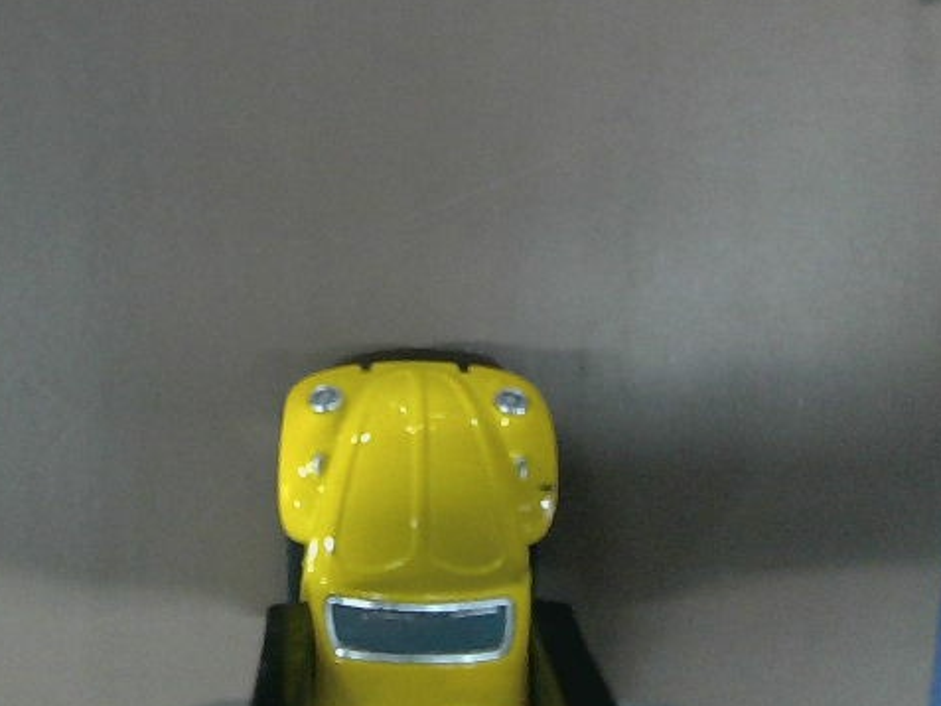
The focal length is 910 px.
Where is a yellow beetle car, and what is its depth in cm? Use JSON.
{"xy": [419, 462], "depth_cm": 14.9}
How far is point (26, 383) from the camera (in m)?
0.175
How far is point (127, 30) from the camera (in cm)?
16.6
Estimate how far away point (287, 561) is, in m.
0.177
